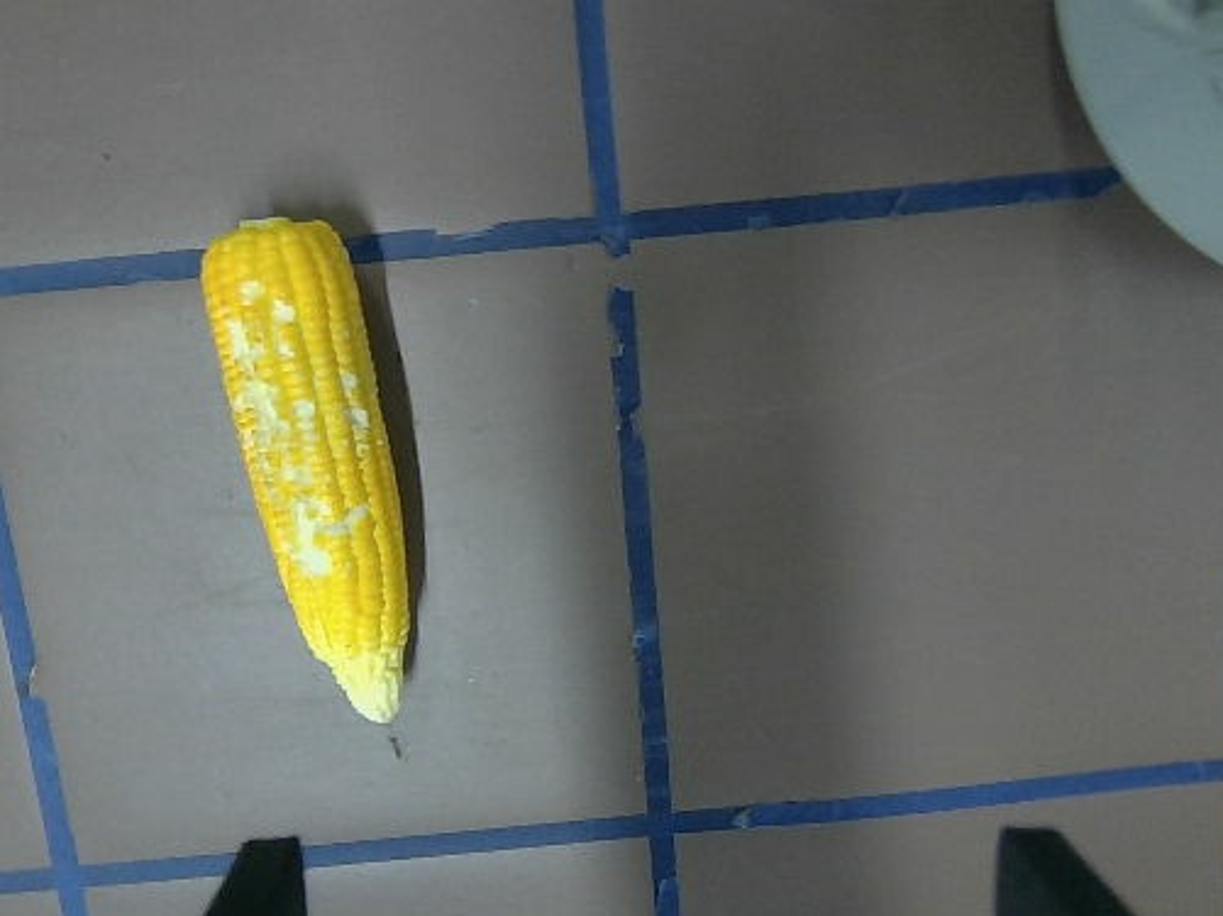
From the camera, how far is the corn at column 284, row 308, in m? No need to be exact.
0.36
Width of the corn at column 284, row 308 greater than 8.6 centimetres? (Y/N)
N
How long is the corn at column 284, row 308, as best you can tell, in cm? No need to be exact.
18
